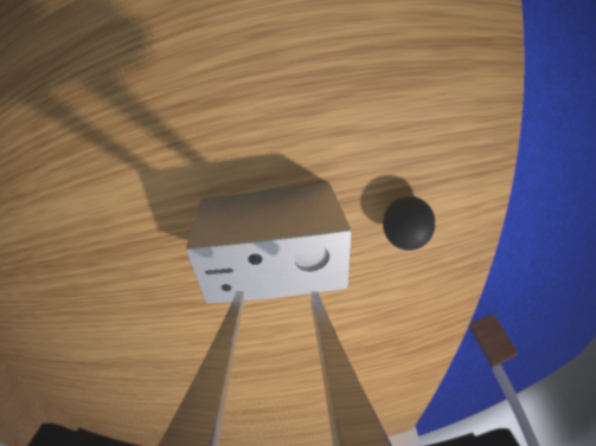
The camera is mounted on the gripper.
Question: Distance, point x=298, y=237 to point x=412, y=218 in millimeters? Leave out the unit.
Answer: 90

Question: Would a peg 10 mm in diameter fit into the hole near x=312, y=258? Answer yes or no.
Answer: yes

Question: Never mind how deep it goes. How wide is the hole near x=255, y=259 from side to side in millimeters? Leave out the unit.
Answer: 9

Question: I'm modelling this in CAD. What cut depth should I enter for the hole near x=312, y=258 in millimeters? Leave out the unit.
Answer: 4

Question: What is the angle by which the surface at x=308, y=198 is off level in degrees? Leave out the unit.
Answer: 90

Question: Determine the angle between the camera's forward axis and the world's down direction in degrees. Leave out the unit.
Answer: 35

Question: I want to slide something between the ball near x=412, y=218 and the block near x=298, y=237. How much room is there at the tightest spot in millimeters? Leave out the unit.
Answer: 38

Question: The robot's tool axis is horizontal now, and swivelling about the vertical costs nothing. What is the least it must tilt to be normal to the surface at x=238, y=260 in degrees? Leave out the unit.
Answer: 90

